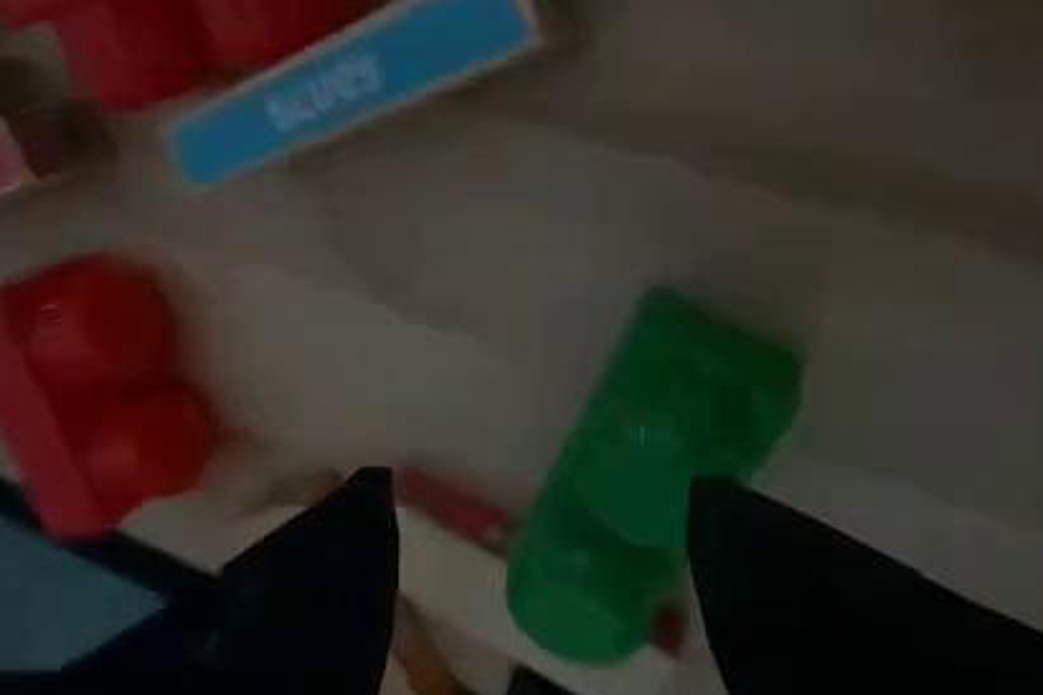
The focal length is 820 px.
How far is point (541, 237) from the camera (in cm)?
15.7
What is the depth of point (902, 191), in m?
0.13
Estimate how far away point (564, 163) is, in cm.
14.9
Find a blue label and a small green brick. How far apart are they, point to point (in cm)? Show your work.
Blue label: at (354, 72), depth ≈ 13.1 cm
Small green brick: at (653, 470), depth ≈ 13.1 cm
Offset across the image ≈ 8.0 cm
Depth offset = 13.1 − 13.1 = 0.0 cm
Total distance = √(offset across the image² + depth offset²) = √(8.0² + 0.0²) = 8.0 cm
